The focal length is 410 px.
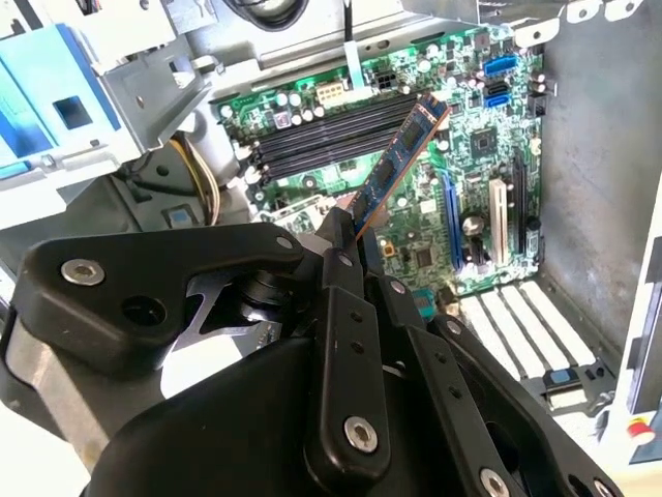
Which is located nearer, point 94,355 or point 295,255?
point 94,355

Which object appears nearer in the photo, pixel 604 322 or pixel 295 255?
pixel 295 255

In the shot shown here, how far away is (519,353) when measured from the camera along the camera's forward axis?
0.35 metres

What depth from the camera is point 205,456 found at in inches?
2.20

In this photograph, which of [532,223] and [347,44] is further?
[532,223]

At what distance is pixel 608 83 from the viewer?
24.6 centimetres

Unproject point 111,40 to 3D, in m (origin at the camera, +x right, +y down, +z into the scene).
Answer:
(-0.081, -0.077, 0.150)

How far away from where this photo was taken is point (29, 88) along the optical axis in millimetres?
149

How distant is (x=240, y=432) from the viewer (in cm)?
6.2

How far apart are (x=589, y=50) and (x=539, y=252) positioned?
197 millimetres

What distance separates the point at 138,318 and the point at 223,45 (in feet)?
0.91

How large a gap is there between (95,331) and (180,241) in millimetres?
30

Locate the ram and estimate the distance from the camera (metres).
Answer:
[398, 155], 0.145 metres

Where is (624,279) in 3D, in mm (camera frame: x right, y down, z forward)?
(206, 22, 283)

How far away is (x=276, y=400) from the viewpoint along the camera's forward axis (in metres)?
0.07

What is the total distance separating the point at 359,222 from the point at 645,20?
0.19 metres

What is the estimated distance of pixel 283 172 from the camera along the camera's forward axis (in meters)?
0.33

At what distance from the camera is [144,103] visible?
18.9 cm
